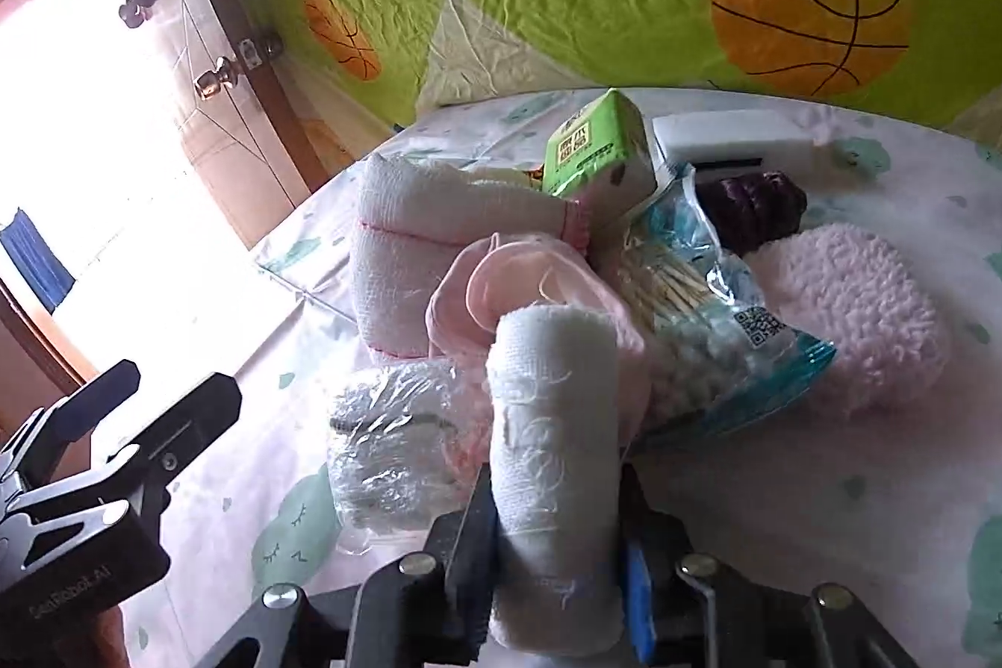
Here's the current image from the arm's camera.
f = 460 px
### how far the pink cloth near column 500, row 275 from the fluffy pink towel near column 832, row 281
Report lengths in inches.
Around 4.2 inches

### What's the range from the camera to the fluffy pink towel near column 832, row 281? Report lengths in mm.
Around 127 millimetres

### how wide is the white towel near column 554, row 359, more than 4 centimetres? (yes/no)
No

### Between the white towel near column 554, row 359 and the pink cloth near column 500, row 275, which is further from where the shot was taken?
The pink cloth

